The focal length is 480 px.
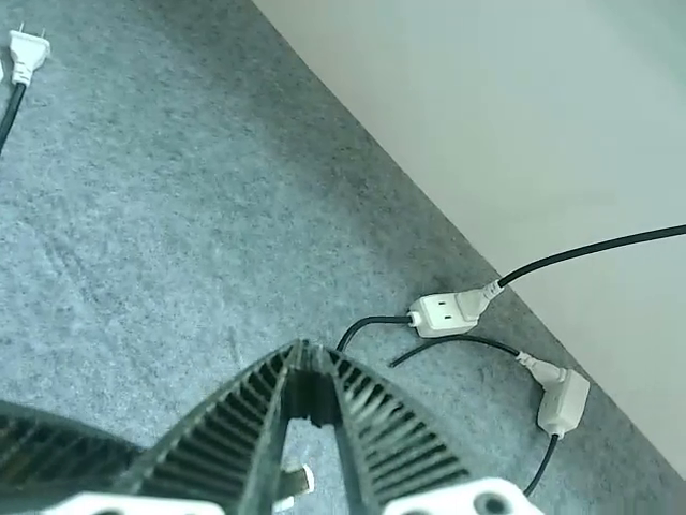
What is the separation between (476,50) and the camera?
14.50 inches

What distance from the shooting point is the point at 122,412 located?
0.24 metres

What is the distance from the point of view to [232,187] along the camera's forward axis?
1.097 ft

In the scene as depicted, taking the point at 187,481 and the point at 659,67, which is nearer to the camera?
the point at 187,481

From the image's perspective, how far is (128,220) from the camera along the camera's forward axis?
0.29m

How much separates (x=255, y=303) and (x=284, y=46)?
0.26 meters

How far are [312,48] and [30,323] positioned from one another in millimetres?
337

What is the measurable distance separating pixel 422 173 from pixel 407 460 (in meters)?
0.38

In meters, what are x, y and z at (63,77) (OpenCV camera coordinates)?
(-0.188, -0.116, 0.312)

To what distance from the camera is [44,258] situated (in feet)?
0.83

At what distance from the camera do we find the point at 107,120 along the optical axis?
31.2cm

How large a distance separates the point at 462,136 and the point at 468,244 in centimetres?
9.2

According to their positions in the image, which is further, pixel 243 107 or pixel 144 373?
pixel 243 107

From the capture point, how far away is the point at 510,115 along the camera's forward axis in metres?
0.38

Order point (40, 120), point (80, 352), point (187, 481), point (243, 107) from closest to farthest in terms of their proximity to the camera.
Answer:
point (187, 481)
point (80, 352)
point (40, 120)
point (243, 107)

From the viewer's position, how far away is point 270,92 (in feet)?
1.31

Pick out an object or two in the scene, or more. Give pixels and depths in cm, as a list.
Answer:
- white plug (563,398): 35.7 cm
- pale wall (515,129): 38.0 cm
- white outlet socket (445,311): 34.6 cm

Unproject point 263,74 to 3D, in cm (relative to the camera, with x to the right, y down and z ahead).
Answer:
(-7.7, -15.3, 40.5)
